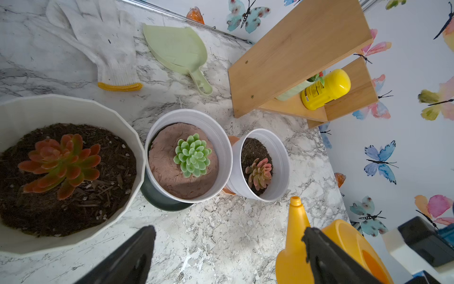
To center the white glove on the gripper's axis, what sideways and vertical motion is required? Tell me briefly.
24.9 centimetres left and 12.2 centimetres up, then it's aligned.
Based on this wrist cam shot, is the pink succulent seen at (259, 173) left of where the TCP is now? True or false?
False
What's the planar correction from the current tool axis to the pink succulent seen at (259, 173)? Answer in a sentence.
Aligning the claw with the pink succulent seen at (259, 173) in the gripper's own frame takes 5.8 centimetres right and 9.9 centimetres down.
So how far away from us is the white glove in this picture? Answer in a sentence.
The depth is 30.2 centimetres.
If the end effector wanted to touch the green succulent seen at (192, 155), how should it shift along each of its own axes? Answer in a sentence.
Measured from the fingertips in the end effector's frame, the green succulent seen at (192, 155) lies 5.3 centimetres left, 2.9 centimetres down and 13.8 centimetres forward.
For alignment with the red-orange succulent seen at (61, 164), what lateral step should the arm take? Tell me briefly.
Just about 17.5 centimetres left.
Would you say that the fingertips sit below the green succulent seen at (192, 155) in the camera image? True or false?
True.
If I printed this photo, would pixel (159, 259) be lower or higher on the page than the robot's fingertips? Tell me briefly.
In the photo, pixel (159, 259) appears lower than the robot's fingertips.
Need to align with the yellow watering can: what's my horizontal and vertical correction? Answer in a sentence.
It needs 9.4 centimetres right and 12.8 centimetres down.
